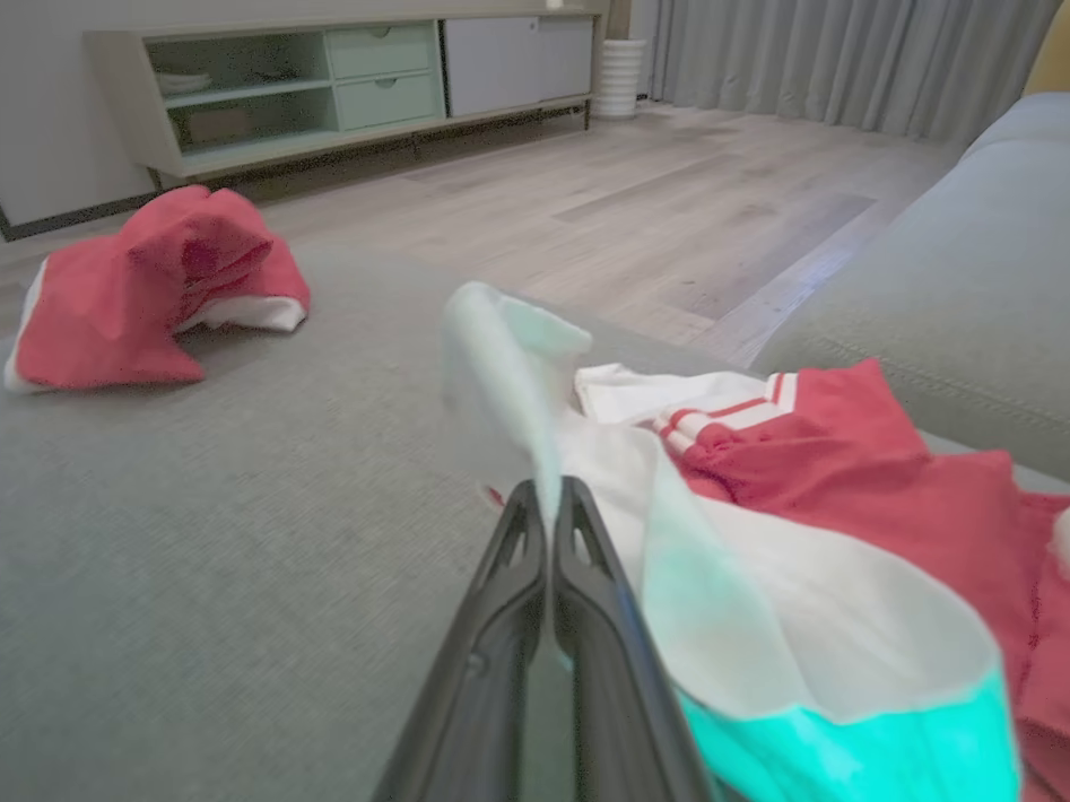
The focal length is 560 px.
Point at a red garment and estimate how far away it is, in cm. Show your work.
Pixel: (194, 267)
Opposite edges: (8, 379), (276, 236)
Apparent span = √((276 − 8)² + (379 − 236)²) = 304 px
Actual span ≈ 16.9 cm
Depth = focal length × actual span ÷ apparent span = 560 × 16.9 ÷ 304 = 31.1 cm
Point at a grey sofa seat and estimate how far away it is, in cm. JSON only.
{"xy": [1053, 297], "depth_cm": 43.9}
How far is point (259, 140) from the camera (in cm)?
179.6
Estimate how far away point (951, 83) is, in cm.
253.5
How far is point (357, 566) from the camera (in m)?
0.206
